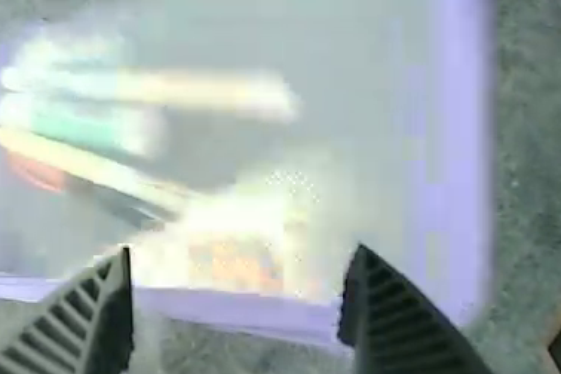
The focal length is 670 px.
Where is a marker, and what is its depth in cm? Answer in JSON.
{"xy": [134, 131], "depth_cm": 31.6}
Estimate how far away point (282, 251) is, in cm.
29.0
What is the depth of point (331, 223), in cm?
29.2
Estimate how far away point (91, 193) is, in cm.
30.9
